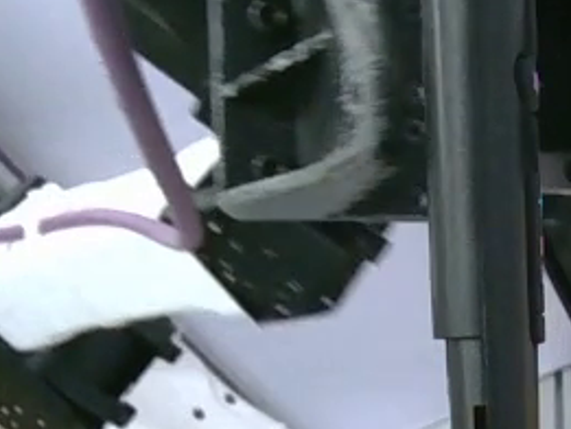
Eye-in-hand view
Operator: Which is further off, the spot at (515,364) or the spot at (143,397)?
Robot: spot at (143,397)
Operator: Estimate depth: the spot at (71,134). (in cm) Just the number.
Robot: 82.1
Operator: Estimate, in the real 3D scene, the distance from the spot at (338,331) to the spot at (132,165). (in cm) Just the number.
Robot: 22.0
